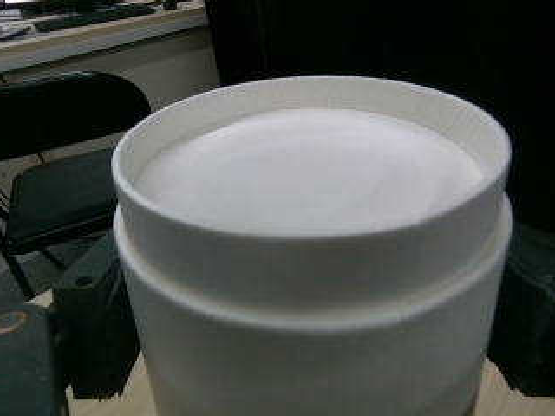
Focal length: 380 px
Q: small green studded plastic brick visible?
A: No.
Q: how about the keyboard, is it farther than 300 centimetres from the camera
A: No.
